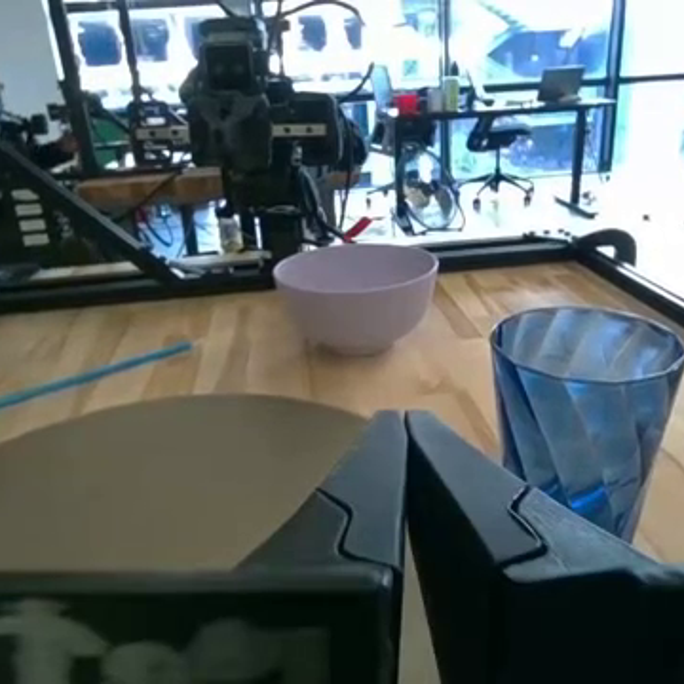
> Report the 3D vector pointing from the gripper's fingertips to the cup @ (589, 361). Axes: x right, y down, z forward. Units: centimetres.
10.9, -0.7, 20.5
